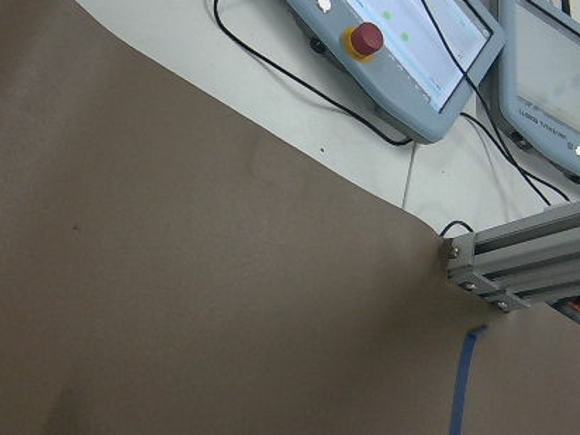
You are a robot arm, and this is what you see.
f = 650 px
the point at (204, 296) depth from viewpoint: 36.3 cm
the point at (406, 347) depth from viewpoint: 43.6 cm
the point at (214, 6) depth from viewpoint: 55.5 cm
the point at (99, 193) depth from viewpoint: 34.3 cm
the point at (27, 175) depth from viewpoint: 32.3 cm
